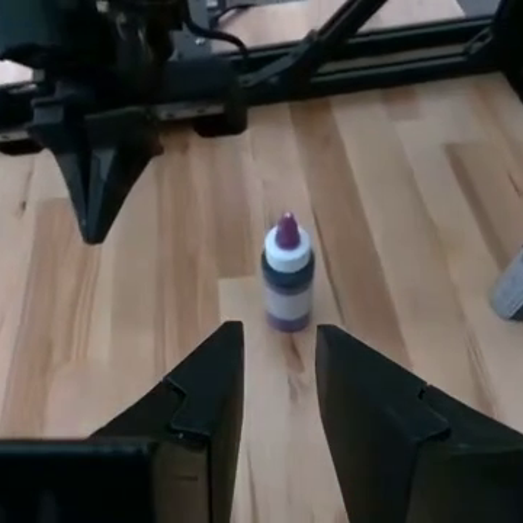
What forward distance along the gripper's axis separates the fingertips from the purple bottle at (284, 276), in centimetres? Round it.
17 cm

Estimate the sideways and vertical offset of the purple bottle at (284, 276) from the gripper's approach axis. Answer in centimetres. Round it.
Right 1 cm, down 5 cm

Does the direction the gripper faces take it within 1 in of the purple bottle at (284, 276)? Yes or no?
No

